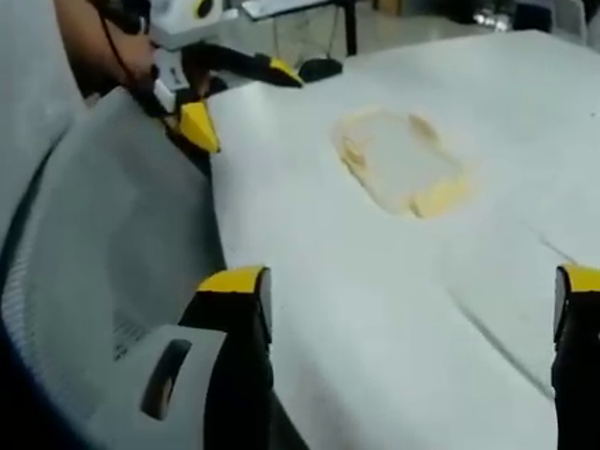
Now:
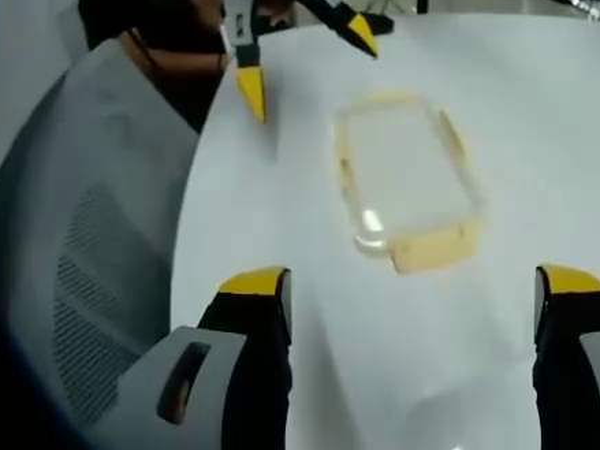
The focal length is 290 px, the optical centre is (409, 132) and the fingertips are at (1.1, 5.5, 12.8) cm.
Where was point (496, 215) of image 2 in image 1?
[477, 173]
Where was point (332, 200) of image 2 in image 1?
[354, 187]
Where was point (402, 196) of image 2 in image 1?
[405, 173]
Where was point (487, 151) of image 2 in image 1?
[457, 136]
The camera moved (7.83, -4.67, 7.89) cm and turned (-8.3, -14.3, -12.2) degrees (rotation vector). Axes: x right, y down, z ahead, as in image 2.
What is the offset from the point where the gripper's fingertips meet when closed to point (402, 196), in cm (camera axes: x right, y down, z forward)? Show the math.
Match in image 1: (405, 173)
Lens distortion: small
With the camera's turn undone = (405, 173) rotated by (8.3, 14.3, 12.2) degrees = (474, 137)
Disparity in x = 474 - 402 = 72 px
Pixels from centre = 474 - 409 = 65 px
Depth = (focal length × move right - pixels from centre × move ahead) / disparity = (290 × 7.83 - 65 × 7.89) / 72 = (2270.7 - 512.85) / 72 = 1757.85 / 72 = 24.4 cm
Right of the camera = (x - centre x) × depth / focal length = (402 - 409) × 24.4 / 290 = -0.6 cm
Down from the camera = (y - centre y) × depth / focal length = (196 - 132) × 24.4 / 290 = 5.4 cm
From the fingertips = (right, down, depth) - fingertips = (-0.6, 5.4, 24.4) - (1.1, 5.5, 12.8) = (-1.7, -0.1, 11.6) cm
Between the fingers? no
